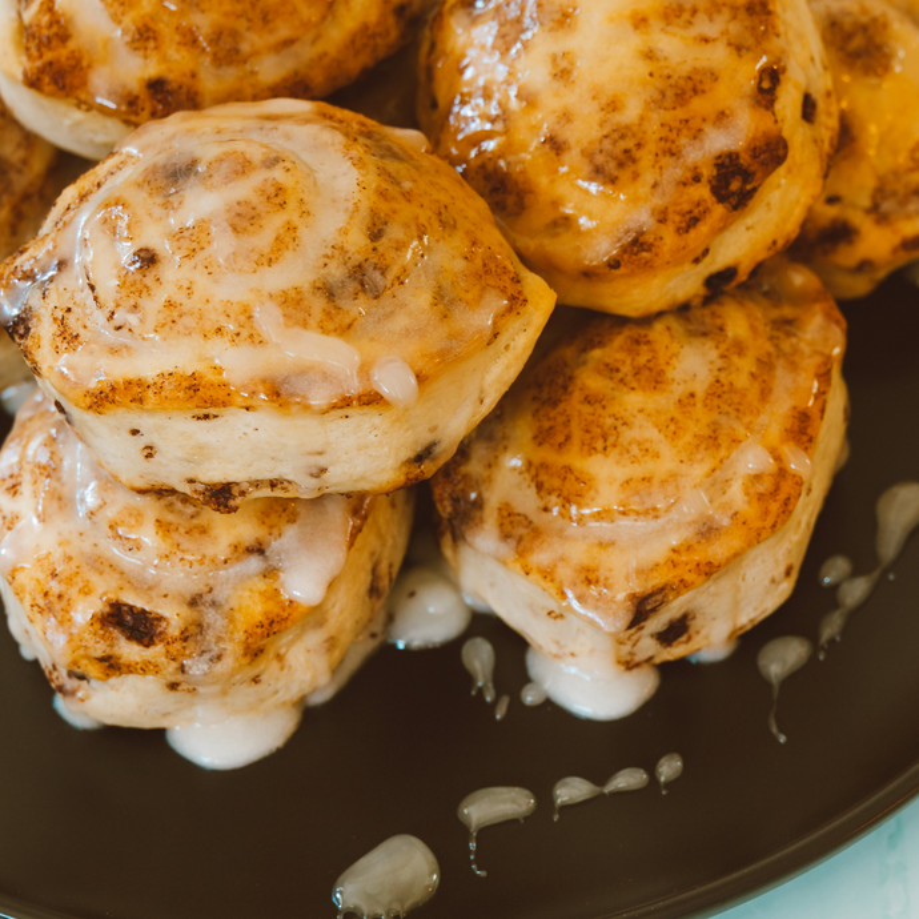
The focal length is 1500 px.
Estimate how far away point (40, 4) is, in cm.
22.2
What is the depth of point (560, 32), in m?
0.22
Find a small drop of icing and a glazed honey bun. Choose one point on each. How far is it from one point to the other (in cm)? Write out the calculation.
Small drop of icing: pixel (235, 738), depth ≈ 23.0 cm
Glazed honey bun: pixel (653, 476), depth ≈ 22.1 cm
Offset in the image plane ≈ 7.5 cm
Depth offset = 23.0 - 22.1 = 0.9 cm
Distance = √(offset in the image plane² + depth offset²) = √(7.5² + 0.9²) = 7.6 cm
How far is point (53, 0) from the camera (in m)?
0.22
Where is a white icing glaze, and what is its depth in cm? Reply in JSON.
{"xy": [593, 687], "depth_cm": 23.5}
